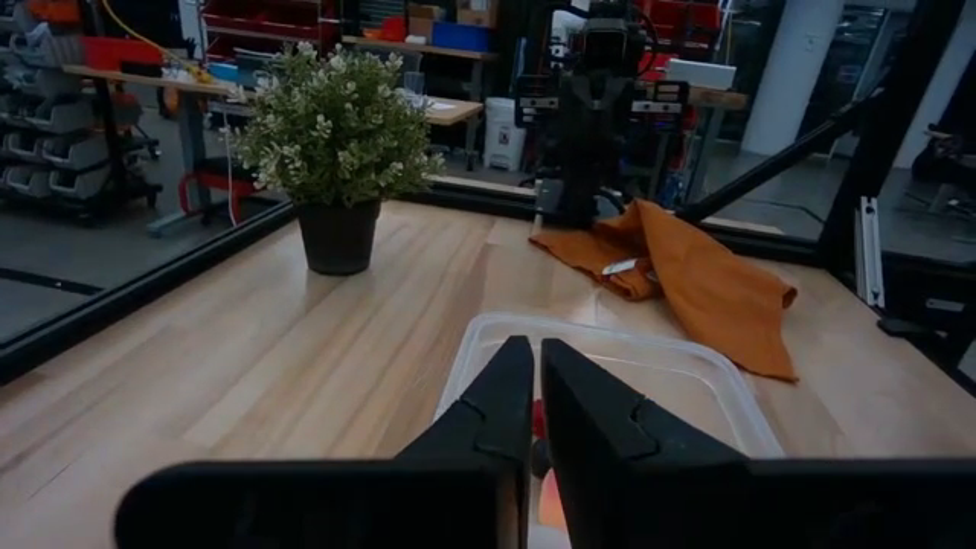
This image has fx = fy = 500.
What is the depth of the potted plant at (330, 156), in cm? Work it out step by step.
Physical span ≈ 14.0 cm
Opposite edges: (278, 190), (411, 104)
Span in pixels = √((411 − 278)² + (190 − 104)²) = 158 px
Distance from the camera = focal length × physical span ÷ span in pixels = 500 × 14.0 ÷ 158 = 44.3 cm
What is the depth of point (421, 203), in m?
0.769
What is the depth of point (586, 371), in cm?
8.6
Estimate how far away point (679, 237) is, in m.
0.584
